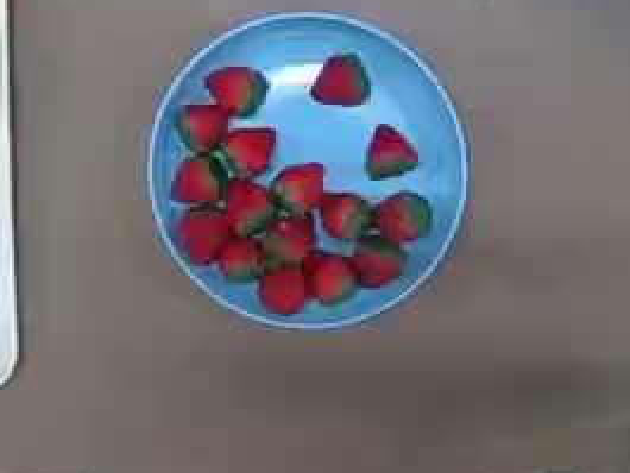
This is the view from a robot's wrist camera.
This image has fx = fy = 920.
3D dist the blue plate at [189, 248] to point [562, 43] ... 268 mm
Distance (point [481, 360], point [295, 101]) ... 211 mm
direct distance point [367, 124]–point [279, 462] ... 239 mm
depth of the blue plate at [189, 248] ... 583 mm
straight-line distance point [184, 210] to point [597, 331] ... 283 mm
